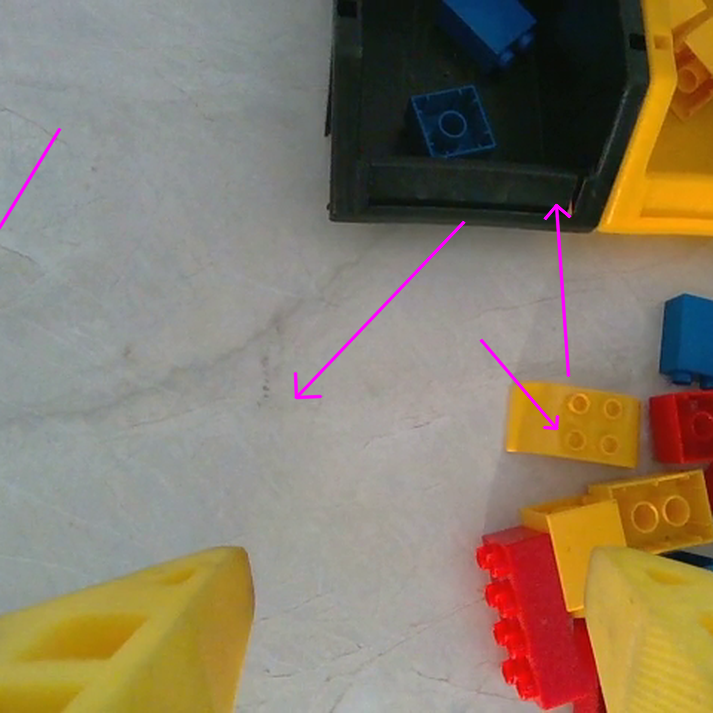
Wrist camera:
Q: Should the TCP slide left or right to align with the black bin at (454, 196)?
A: It's right for the black bin at (454, 196).
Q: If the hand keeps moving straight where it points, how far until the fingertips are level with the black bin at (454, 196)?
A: Approximately 18.2 cm.
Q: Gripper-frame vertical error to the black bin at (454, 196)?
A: Offset is 2.6 cm up.
